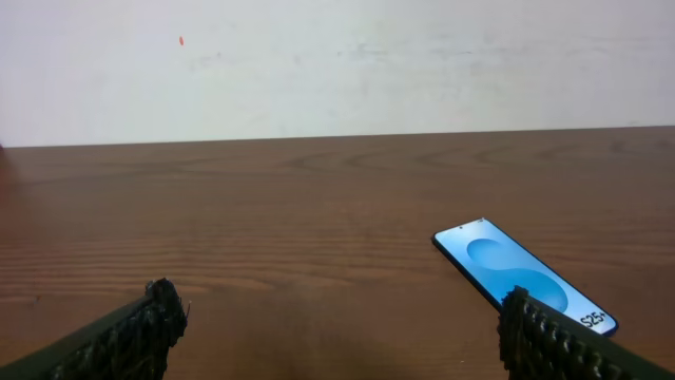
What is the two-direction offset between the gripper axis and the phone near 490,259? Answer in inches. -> right 5.8 in, then down 5.3 in
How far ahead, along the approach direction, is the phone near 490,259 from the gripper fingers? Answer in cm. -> roughly 20.0 cm
